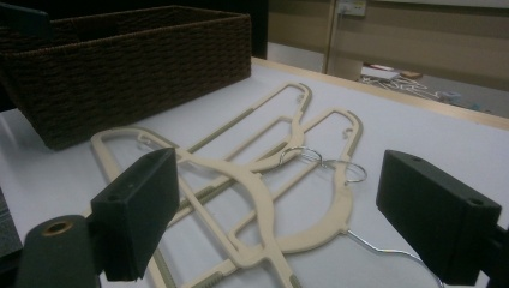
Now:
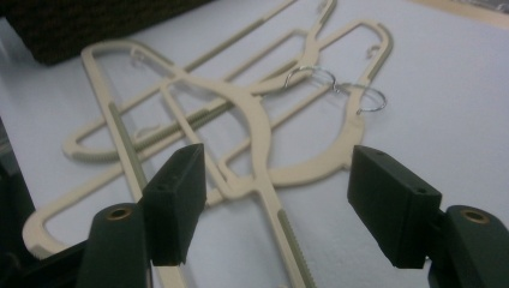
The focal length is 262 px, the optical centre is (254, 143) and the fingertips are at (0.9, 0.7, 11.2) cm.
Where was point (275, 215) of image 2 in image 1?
[288, 280]
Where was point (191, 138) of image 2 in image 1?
[201, 212]
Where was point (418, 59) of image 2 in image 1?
[385, 138]
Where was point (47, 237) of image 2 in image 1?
out of view
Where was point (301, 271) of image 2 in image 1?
out of view
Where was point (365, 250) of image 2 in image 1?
out of view
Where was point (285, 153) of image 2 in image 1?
[287, 222]
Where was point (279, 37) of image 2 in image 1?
[268, 123]
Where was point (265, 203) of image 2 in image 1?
[277, 269]
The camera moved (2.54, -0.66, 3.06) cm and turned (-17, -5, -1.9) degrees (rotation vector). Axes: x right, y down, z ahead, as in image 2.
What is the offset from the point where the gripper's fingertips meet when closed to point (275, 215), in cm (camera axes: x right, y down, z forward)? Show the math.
In image 1: (288, 280)
Lens distortion: small
Corrected for the turn = (288, 280) rotated by (17, 5, 1.9) degrees = (304, 194)
Parallax in x = 304 - 275 = 29 px
Pixels from centre = 304 - 254 = 50 px
Depth = (focal length * move right - pixels from centre * move ahead) / parallax = (262 * 2.54 - 50 * 3.06) / 29 = (665.48 - 153) / 29 = 512.48 / 29 = 17.7 cm
Right of the camera = (x - centre x) * depth / focal length = (275 - 254) * 17.7 / 262 = 1.4 cm
Down from the camera = (y - centre y) * depth / focal length = (215 - 143) * 17.7 / 262 = 4.9 cm
Offset = (right, down, depth) - fingertips = (1.4, 4.9, 17.7) - (0.9, 0.7, 11.2) = (0.5, 4.2, 6.5) cm
Between the fingers? no
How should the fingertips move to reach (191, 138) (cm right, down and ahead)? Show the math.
In image 1: (201, 212)
Lens distortion: small
Corrected for the turn = (201, 212) rotated by (17, 5, 1.9) degrees = (225, 131)
Parallax in x = 225 - 191 = 34 px
Pixels from centre = 225 - 254 = -29 px
Depth = (focal length * move right - pixels from centre * move ahead) / parallax = (262 * 2.54 - (-29) * 3.06) / 34 = (665.48 - (-88.74)) / 34 = 754.22 / 34 = 22.2 cm
Right of the camera = (x - centre x) * depth / focal length = (191 - 254) * 22.2 / 262 = -5.3 cm
Down from the camera = (y - centre y) * depth / focal length = (138 - 143) * 22.2 / 262 = -0.4 cm
Offset = (right, down, depth) - fingertips = (-5.3, -0.4, 22.2) - (0.9, 0.7, 11.2) = (-6.2, -1.1, 11.0) cm
Between the fingers? no
